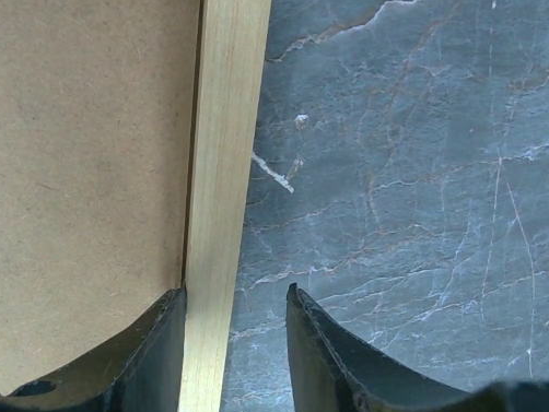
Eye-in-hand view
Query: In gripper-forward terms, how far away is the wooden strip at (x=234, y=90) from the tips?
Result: 2.7 cm forward.
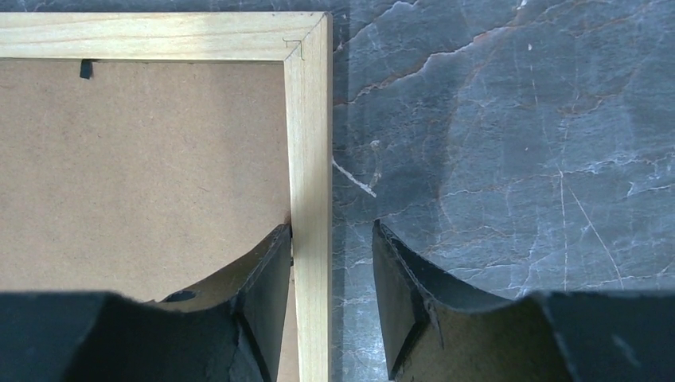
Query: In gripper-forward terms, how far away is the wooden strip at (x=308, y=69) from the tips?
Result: 3.4 cm forward.
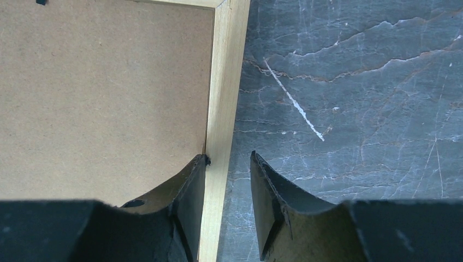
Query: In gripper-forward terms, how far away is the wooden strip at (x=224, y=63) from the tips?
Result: 2.4 cm forward.
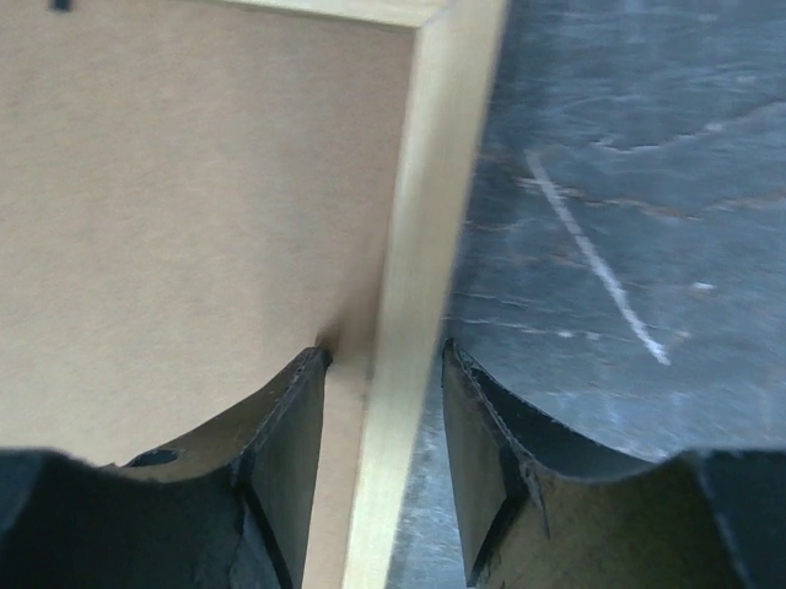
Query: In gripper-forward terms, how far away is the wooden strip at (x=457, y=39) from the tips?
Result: 3.2 cm forward.
